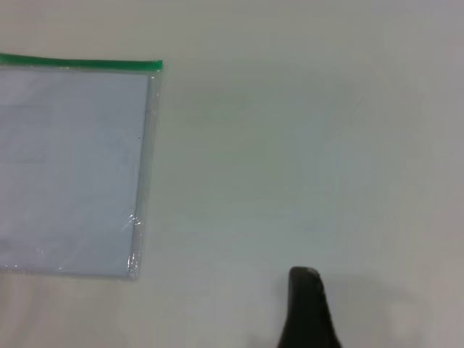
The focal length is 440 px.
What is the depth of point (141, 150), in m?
0.470
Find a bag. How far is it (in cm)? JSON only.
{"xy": [72, 167], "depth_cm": 46.8}
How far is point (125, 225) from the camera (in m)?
0.452
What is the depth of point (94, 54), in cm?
50.0
